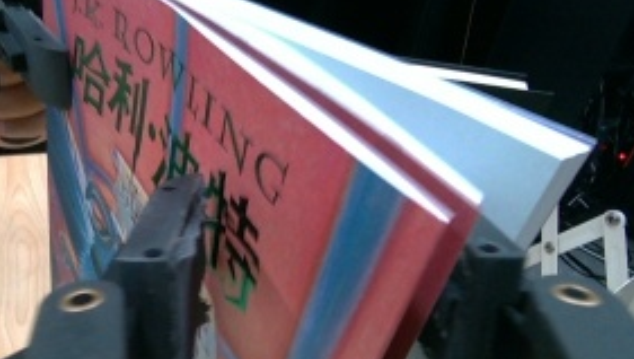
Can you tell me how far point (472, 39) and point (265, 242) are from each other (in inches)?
70.19

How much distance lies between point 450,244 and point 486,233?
1.3cm

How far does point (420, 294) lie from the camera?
0.241 feet

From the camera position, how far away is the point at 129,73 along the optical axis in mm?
144

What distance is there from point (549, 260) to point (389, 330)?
39.2 cm

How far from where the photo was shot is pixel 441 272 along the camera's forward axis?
0.233ft

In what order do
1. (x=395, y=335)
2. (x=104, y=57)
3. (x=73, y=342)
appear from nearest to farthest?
(x=73, y=342)
(x=395, y=335)
(x=104, y=57)

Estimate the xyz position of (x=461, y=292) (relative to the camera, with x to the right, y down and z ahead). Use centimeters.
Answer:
(2.1, 1.7, 7.6)

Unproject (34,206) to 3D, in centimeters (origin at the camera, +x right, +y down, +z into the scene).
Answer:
(-28.8, 2.8, 47.0)

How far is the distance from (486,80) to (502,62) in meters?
1.531

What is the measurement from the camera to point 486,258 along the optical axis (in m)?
0.073

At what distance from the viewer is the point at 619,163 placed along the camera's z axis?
6.407ft

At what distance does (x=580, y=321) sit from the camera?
6.7 centimetres

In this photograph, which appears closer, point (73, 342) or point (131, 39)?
point (73, 342)

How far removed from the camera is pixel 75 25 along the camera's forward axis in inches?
6.54

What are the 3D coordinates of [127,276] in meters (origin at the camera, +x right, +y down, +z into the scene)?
(-0.027, 0.014, 0.066)

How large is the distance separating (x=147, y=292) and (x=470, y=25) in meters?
1.790

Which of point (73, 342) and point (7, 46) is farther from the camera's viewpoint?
point (7, 46)

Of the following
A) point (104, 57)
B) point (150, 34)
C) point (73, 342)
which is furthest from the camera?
point (104, 57)

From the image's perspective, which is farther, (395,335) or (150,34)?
(150,34)

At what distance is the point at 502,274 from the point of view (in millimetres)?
74

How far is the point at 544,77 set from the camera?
5.598 feet
